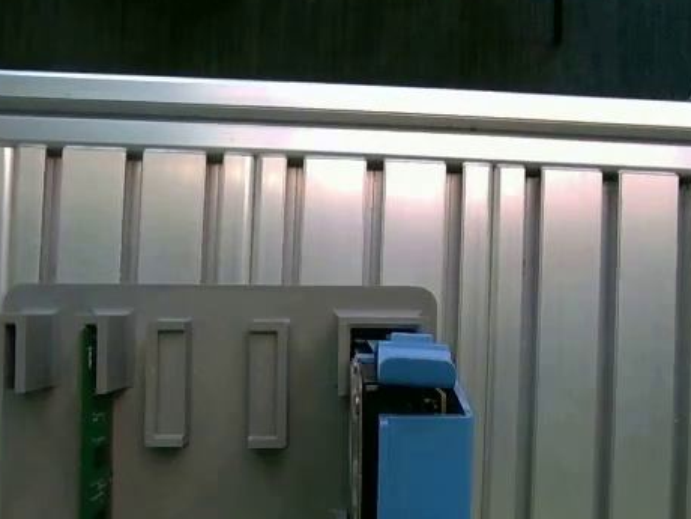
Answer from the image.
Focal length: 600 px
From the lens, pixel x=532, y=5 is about 1155mm away.
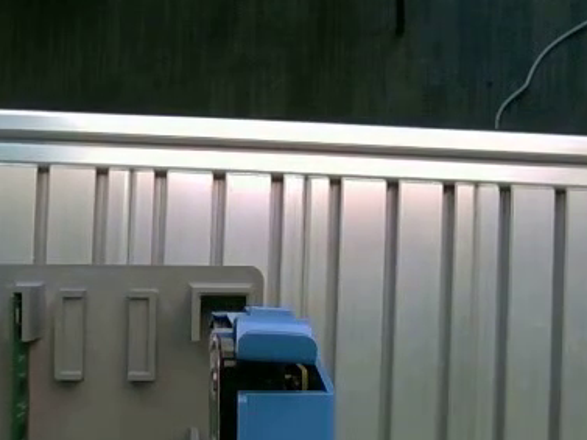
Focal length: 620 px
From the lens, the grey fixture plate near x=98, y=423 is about 380mm away.
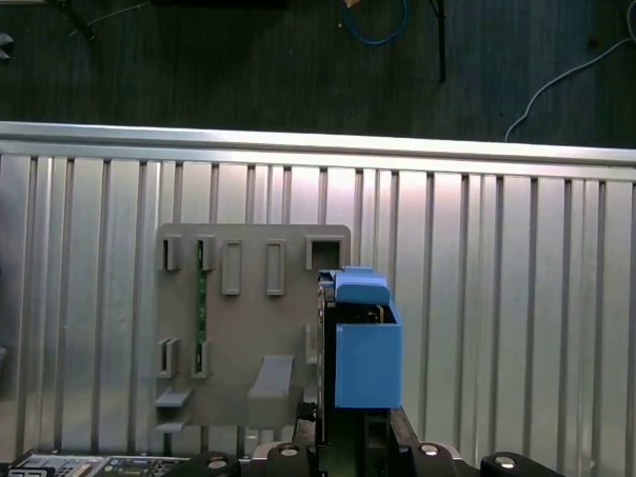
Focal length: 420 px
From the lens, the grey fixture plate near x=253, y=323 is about 444mm away.
